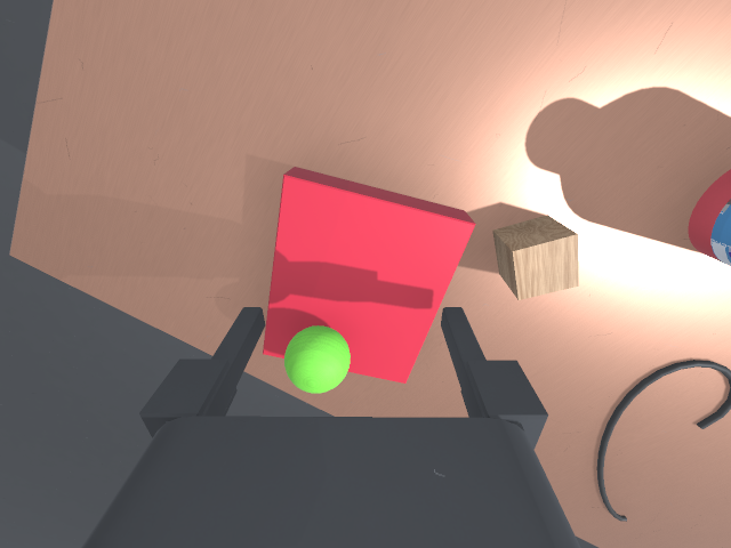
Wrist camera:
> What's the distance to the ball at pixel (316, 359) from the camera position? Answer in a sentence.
The distance between the lens and the ball at pixel (316, 359) is 17.1 cm.
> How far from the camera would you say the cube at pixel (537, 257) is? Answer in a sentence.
The cube at pixel (537, 257) sits 16.7 cm from the camera.
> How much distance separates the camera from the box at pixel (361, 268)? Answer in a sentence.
From the lens, the box at pixel (361, 268) is about 18.2 cm away.
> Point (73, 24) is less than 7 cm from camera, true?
no
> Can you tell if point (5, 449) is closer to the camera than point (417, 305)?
no
